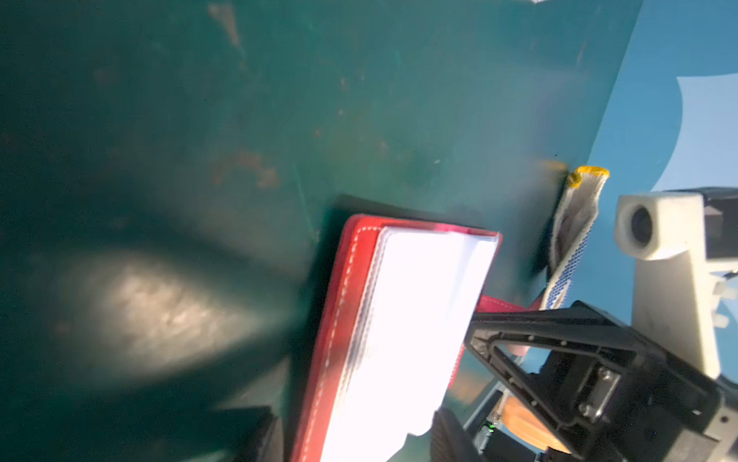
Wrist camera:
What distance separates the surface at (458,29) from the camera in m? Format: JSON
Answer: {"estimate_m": 0.11}
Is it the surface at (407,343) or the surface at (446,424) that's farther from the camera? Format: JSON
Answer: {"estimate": "surface at (407,343)"}
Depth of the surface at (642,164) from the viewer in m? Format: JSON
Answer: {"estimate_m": 0.53}
